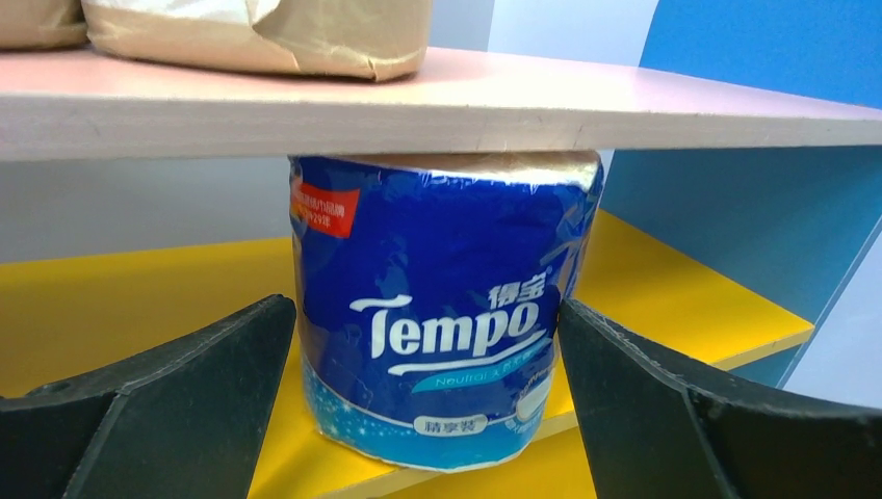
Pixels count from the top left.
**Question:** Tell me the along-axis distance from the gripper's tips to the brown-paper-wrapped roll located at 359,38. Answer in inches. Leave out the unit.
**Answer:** 1.2

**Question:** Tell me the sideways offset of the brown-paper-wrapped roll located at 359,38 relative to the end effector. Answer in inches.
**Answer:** left 0.6

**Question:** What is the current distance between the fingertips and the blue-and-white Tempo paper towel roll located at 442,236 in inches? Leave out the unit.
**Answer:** 1.7

